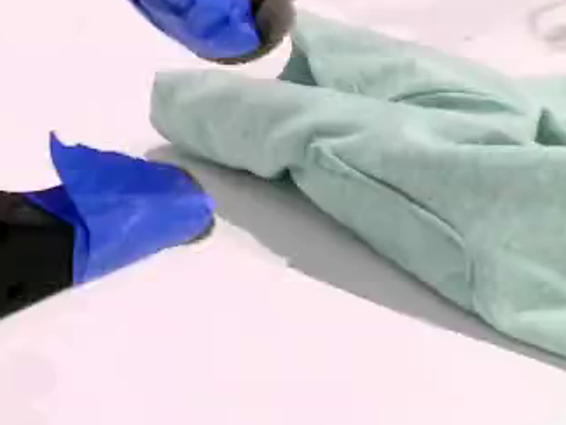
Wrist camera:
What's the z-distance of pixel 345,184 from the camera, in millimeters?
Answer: 185 millimeters or so.
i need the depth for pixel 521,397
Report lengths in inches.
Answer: Looks like 5.7 inches.
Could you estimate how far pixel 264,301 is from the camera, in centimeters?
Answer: I'd estimate 18.0 centimeters.
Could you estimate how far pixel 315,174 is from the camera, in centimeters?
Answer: 19.3 centimeters.
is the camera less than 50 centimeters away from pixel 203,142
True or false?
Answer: True.
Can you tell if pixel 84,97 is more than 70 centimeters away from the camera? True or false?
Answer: False.
